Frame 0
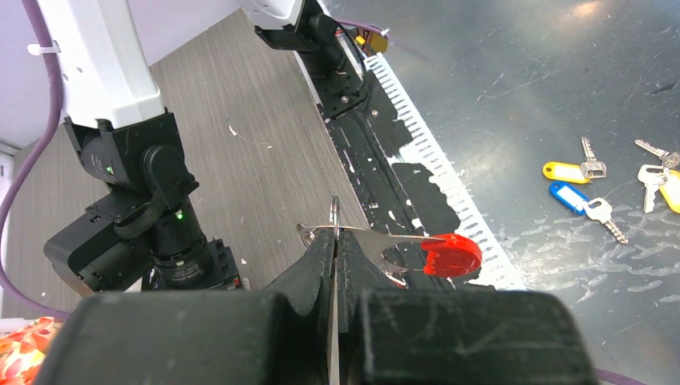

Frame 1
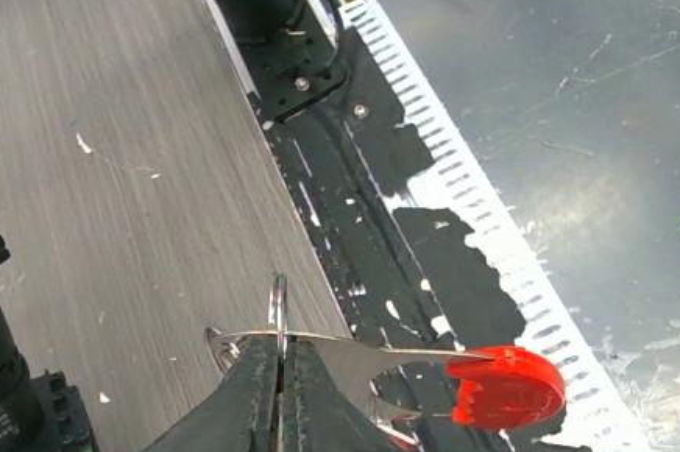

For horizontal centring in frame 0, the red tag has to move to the left.
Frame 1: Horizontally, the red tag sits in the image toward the right.
